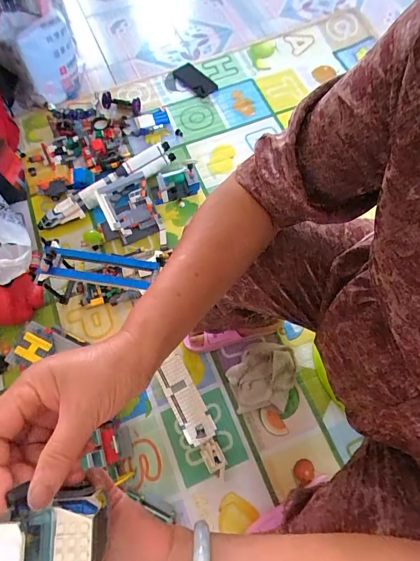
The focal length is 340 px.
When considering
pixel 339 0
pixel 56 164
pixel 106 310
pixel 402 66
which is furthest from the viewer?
pixel 339 0

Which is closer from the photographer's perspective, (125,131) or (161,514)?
(161,514)

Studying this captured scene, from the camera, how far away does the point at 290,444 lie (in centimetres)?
75.7

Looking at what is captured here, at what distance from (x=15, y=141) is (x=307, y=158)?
43.90 inches

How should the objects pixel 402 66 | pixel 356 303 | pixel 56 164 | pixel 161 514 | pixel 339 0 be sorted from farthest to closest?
pixel 339 0 > pixel 56 164 > pixel 161 514 > pixel 356 303 > pixel 402 66

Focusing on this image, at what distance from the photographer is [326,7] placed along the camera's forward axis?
1181 mm

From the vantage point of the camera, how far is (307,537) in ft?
0.949

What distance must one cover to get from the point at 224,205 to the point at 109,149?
2.834 ft

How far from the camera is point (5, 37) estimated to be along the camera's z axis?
3.425 feet

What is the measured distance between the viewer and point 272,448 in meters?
0.755

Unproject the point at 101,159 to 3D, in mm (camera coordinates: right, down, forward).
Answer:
(-338, -376, 1065)

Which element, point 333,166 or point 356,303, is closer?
point 333,166

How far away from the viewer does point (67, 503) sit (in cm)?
23.9

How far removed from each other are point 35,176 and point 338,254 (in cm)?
94.4

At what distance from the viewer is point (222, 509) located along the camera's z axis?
2.338 ft

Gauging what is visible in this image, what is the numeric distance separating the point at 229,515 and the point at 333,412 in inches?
12.28

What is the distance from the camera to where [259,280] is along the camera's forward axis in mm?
439

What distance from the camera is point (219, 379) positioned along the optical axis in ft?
2.717

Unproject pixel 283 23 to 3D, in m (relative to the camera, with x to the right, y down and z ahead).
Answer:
(0.249, -0.874, 1.167)

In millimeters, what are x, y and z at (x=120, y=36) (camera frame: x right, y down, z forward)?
(-357, -976, 1369)

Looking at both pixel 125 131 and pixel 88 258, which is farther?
pixel 125 131

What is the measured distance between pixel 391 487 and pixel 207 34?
4.526 feet

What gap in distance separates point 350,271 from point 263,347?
401mm
